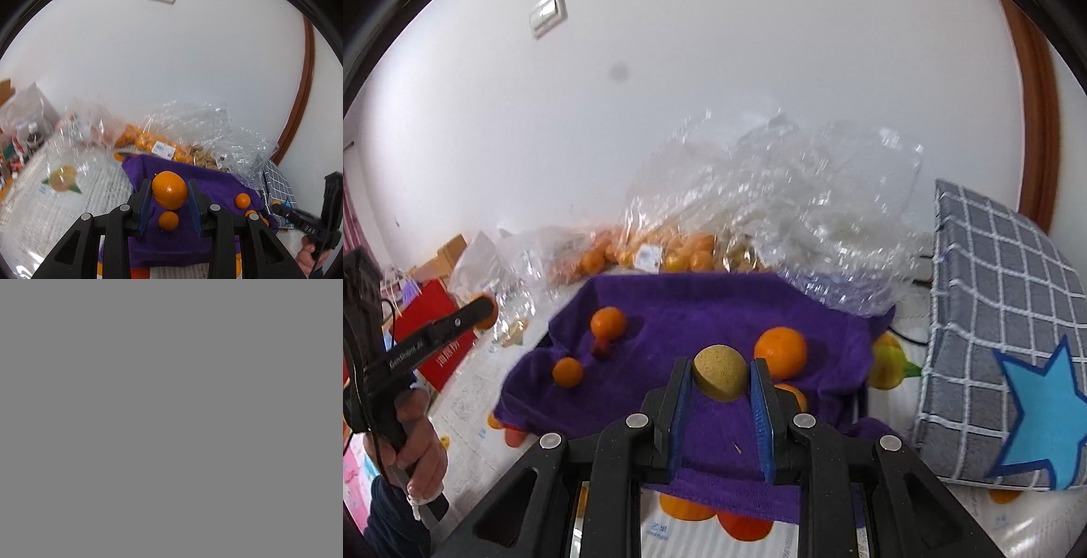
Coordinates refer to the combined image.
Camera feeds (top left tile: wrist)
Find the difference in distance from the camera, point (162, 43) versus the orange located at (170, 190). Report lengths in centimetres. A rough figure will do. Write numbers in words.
twenty centimetres
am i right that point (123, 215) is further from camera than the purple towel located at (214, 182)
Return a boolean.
false
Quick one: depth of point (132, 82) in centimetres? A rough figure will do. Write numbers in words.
thirty-seven centimetres
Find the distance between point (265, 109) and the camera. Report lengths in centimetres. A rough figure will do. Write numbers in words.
forty-six centimetres
